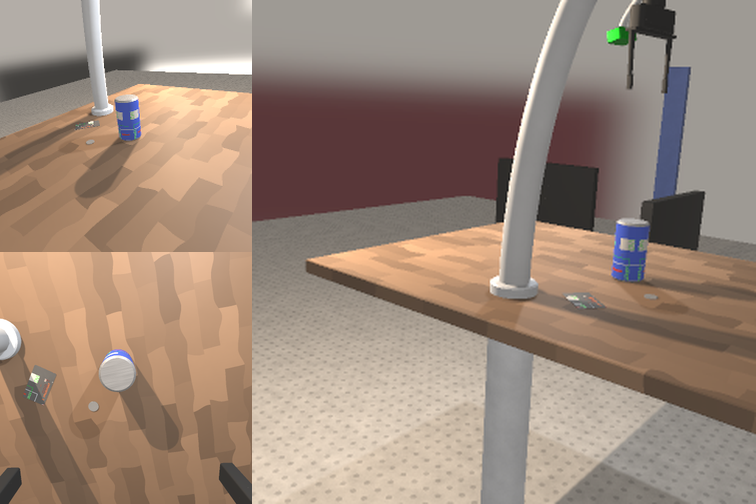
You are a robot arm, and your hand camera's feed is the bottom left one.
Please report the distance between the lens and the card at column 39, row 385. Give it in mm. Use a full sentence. The distance from the camera to the card at column 39, row 385 is 479 mm.
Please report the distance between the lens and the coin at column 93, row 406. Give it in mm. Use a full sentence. The distance from the camera to the coin at column 93, row 406 is 493 mm.
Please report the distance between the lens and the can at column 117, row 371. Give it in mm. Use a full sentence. The distance from the camera to the can at column 117, row 371 is 353 mm.
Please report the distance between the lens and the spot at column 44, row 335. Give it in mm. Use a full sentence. The distance from the camera to the spot at column 44, row 335 is 454 mm.
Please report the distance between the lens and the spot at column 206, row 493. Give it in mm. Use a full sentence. The distance from the camera to the spot at column 206, row 493 is 563 mm.
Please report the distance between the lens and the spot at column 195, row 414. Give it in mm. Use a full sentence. The distance from the camera to the spot at column 195, row 414 is 508 mm.
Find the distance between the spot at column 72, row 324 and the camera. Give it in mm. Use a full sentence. In camera coordinates, the spot at column 72, row 324 has a depth of 450 mm.
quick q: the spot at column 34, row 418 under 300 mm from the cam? no
